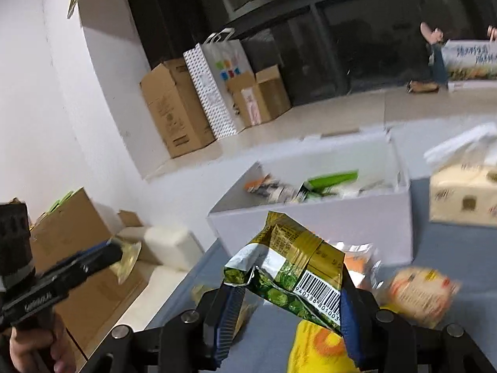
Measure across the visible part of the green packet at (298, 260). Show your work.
Real size ≈ 3.8 cm
Endpoints: (279, 306), (311, 233)
Apparent size = √((311 - 279)² + (306 - 233)²) = 80 px
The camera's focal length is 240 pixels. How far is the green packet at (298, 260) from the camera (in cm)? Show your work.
Distance = focal length × real size / apparent size = 240 × 3.8 / 80 = 11.4 cm
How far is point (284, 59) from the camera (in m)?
0.947
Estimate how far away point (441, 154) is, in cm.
29.3
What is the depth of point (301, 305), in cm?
10.0
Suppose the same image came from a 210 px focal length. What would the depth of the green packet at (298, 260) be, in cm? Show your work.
Distance = focal length × real size / apparent size = 210 × 3.8 / 80 = 10.0 cm
